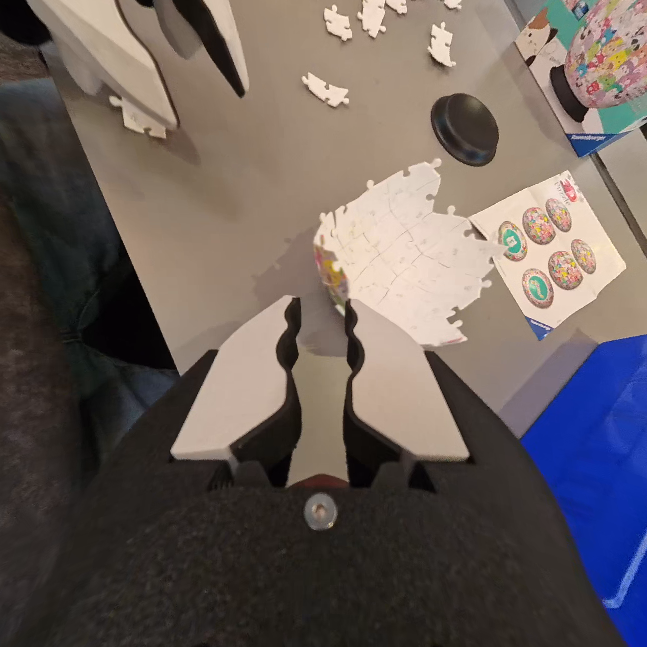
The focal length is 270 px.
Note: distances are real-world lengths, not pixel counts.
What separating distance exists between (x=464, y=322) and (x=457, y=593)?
0.808 feet

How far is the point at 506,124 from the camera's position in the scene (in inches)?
13.37

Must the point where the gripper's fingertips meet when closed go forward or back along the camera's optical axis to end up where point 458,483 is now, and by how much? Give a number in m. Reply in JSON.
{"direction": "back", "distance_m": 0.086}

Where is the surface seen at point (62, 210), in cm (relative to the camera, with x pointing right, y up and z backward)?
(-25.3, 11.0, -26.3)

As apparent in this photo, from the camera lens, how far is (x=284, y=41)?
0.258 m

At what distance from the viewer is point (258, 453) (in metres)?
0.066

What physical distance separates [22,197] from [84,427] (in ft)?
0.704

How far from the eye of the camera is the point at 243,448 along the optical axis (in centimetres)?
6.3

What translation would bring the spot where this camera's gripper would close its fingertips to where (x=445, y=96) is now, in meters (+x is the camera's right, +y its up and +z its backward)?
(0.138, 0.246, -0.163)

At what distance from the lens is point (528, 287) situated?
11.47 inches

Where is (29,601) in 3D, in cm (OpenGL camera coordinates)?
(-18.1, -17.1, -16.7)

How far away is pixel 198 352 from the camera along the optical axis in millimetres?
182

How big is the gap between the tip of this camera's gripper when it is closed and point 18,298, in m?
0.233

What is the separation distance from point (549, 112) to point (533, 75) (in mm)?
58

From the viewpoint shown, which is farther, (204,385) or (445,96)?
(445,96)

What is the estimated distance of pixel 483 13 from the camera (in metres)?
0.375

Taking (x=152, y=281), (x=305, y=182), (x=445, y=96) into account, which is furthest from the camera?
(x=445, y=96)

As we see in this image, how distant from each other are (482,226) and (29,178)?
1.447 feet

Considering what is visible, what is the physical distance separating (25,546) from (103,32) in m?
0.281

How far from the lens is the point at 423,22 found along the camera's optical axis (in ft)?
1.083

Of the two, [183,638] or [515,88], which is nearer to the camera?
[183,638]

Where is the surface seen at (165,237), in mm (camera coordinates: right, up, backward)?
(-111, 60, -190)

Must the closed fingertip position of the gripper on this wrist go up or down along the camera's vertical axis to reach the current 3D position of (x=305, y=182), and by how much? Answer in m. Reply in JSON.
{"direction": "up", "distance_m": 0.111}

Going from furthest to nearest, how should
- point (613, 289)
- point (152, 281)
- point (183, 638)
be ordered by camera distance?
point (613, 289)
point (152, 281)
point (183, 638)

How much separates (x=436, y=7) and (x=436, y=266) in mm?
390

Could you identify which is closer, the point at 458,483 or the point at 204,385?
the point at 458,483

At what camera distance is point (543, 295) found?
0.972 feet
